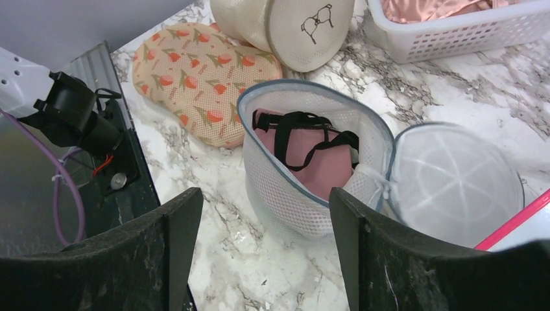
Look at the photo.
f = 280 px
**Question:** How far should the end effector advance along its axis to be level with the laundry bag seen at x=296, y=29 in inches?
**Answer:** 12.4 inches

**Question:** You're trying to reach the laundry bag seen at x=296, y=29. Move left or right?
**Answer:** Right

